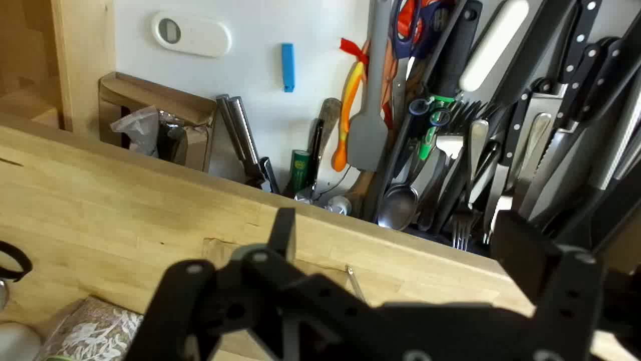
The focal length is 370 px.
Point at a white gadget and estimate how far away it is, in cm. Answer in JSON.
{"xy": [192, 35], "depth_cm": 47.3}
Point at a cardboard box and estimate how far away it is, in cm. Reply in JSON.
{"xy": [154, 93], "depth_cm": 52.1}
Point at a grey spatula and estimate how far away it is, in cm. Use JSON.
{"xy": [368, 143], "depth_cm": 51.8}
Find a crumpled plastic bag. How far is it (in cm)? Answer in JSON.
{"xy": [137, 130], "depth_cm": 47.9}
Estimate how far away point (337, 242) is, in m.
0.39
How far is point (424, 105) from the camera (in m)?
0.45
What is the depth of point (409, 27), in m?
0.44
